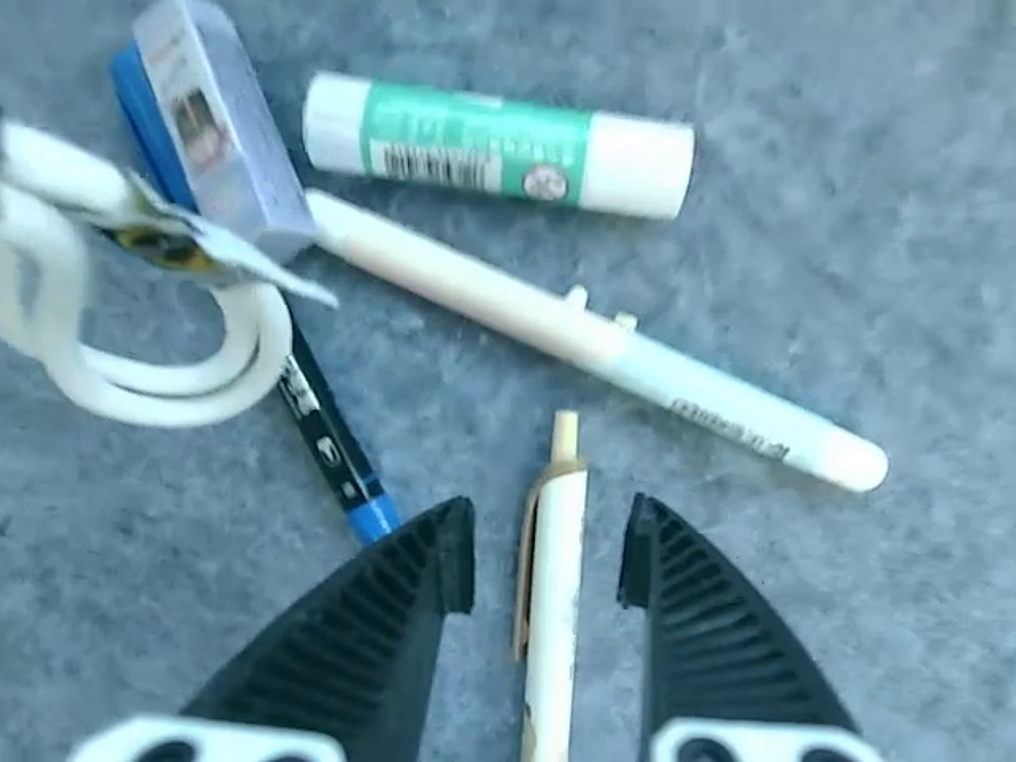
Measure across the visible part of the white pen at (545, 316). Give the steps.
Real span ≈ 13.7 cm
Opposite edges: (310, 207), (885, 473)
Span in the image = √((885 − 310)² + (473 − 207)²) = 634 px
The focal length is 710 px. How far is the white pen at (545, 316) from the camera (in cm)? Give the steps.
Distance from the camera = focal length × real span ÷ span in the image = 710 × 13.7 ÷ 634 = 15.3 cm
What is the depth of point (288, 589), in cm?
16.7
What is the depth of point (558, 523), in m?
0.158
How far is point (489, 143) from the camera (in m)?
0.149
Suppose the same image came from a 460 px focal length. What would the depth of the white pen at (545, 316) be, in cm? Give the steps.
Distance from the camera = focal length × real span ÷ span in the image = 460 × 13.7 ÷ 634 = 9.9 cm
